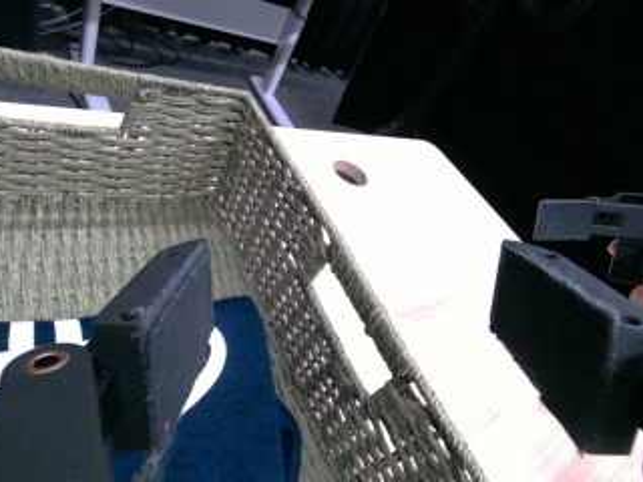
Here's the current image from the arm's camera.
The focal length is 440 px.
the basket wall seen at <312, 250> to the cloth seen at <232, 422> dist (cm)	11.2
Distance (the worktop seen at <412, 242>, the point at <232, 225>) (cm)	23.4
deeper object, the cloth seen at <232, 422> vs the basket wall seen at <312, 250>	basket wall
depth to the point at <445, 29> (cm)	158.2
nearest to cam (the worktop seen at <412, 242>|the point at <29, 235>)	point at <29, 235>
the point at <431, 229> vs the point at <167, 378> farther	point at <431, 229>
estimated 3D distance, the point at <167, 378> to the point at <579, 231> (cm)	26.5
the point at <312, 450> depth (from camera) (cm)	28.6
